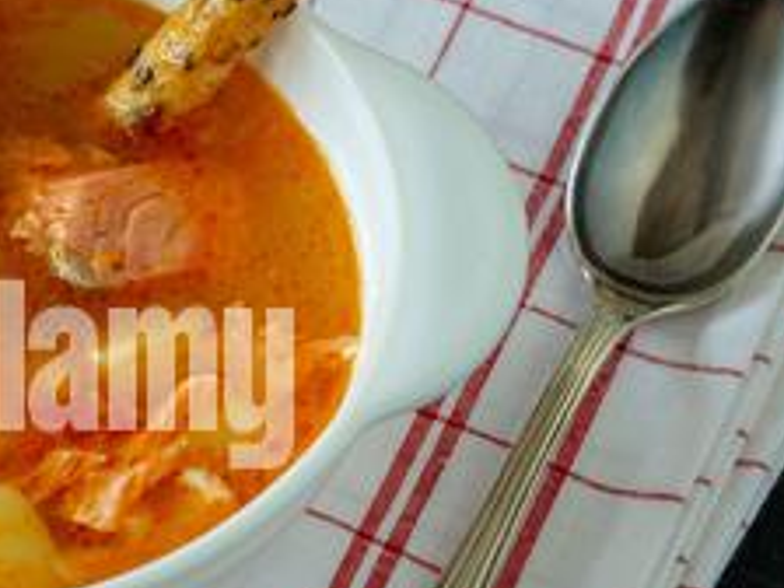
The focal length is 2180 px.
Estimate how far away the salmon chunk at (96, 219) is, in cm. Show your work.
Edges: (15, 238), (202, 204)
Actual size ~ 3.4 cm
Size in pixels = sqrt((202 - 15)**2 + (238 - 204)**2) = 190 px
Distance from the camera = focal length * actual size / size in pixels = 2180 * 3.4 / 190 = 39.0 cm
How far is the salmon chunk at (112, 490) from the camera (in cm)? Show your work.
Edges: (23, 478), (169, 477)
Actual size ~ 2.5 cm
Size in pixels = sqrt((169 - 23)**2 + (478 - 477)**2) = 146 px
Distance from the camera = focal length * actual size / size in pixels = 2180 * 2.5 / 146 = 37.3 cm
